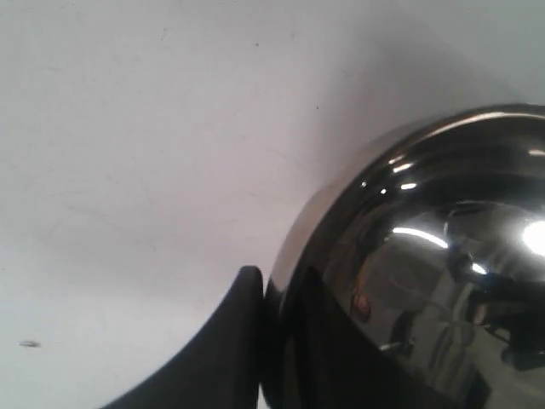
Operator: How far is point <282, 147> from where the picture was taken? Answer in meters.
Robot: It's 0.148 m away.
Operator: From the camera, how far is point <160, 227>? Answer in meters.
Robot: 0.140 m.
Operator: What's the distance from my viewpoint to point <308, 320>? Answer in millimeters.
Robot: Approximately 86 mm.
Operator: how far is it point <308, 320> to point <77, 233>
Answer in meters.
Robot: approx 0.086 m
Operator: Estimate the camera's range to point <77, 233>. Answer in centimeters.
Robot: 13.5 cm from the camera.
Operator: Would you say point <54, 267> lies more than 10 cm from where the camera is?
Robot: yep
